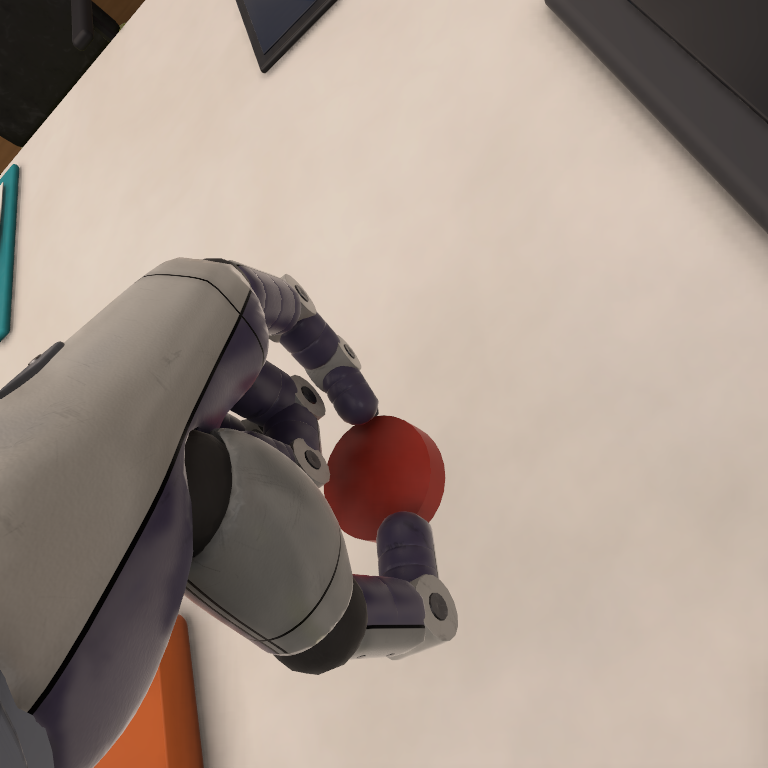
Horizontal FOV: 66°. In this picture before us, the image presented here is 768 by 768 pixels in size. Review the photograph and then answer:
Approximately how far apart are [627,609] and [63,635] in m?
0.271

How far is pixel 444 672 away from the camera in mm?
318

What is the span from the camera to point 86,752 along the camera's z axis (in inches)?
2.80

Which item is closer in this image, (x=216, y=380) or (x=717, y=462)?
(x=216, y=380)

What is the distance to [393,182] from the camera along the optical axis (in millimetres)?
461

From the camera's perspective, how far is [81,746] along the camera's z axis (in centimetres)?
7.0

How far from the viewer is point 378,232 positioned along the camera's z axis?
45.3 centimetres

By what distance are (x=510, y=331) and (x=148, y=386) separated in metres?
0.291

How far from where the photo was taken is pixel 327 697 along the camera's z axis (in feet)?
1.160

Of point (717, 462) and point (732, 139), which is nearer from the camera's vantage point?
point (717, 462)

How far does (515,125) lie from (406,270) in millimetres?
124

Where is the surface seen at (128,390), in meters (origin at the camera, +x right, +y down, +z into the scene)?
(-0.039, 0.001, 0.091)

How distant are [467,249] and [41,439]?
0.351m

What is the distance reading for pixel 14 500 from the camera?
2.74 inches

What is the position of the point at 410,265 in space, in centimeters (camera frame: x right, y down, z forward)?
(1.9, -8.5, 42.3)

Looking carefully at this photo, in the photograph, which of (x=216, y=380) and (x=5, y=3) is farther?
(x=5, y=3)

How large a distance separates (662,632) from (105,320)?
26.8 centimetres

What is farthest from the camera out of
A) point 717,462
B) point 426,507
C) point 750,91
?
point 750,91

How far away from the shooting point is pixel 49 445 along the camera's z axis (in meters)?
0.076

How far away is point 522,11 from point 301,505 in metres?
0.462

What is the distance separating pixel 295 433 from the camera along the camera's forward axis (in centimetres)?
16.4

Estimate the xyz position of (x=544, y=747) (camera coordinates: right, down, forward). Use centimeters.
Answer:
(7.6, 17.2, 27.9)

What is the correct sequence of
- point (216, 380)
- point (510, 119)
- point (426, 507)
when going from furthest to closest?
point (510, 119)
point (426, 507)
point (216, 380)
